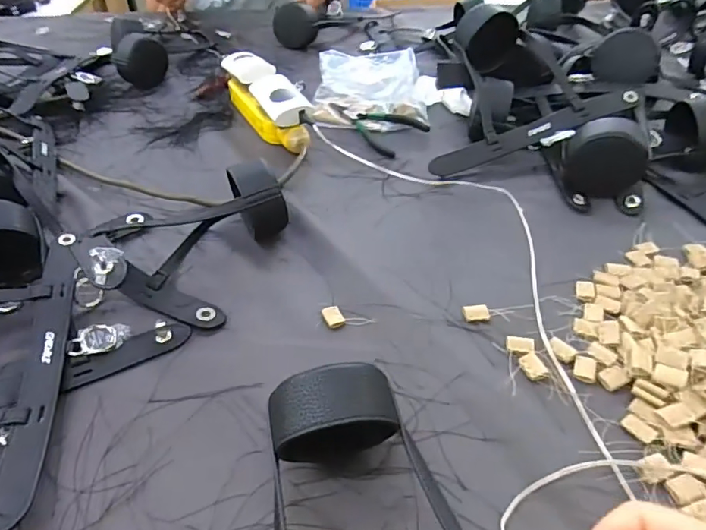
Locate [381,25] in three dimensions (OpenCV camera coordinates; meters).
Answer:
(0.051, -0.448, 0.930)

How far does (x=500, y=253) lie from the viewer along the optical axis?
47.6 centimetres

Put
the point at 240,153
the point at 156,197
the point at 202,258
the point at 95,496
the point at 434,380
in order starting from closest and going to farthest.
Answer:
the point at 95,496
the point at 434,380
the point at 202,258
the point at 156,197
the point at 240,153

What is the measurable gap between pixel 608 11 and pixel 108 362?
1038 mm

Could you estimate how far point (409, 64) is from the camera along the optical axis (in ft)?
2.145

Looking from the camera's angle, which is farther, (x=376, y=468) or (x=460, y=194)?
(x=460, y=194)

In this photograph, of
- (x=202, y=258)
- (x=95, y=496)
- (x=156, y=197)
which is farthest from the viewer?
(x=156, y=197)

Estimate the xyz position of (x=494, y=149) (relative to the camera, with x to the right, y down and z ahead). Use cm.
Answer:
(15.9, -13.0, 57.0)

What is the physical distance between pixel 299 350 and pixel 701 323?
1.012 feet

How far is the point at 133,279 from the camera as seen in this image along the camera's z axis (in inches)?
17.33

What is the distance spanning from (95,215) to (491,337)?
1.367 ft

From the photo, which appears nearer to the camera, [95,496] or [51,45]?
[95,496]

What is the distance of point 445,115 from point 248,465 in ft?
1.750

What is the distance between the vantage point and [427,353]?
0.385 m

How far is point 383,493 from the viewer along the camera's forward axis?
12.33 inches

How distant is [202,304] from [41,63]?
1.902 ft

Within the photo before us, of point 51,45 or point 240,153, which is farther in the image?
point 51,45

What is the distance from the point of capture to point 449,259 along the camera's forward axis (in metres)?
0.475

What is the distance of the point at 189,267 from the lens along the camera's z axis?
46.2cm

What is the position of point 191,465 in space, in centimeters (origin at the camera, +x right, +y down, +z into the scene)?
(-10.8, 13.3, 32.3)

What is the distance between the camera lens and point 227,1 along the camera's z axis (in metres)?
1.062

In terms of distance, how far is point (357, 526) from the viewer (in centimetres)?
29.8

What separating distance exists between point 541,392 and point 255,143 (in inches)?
18.14
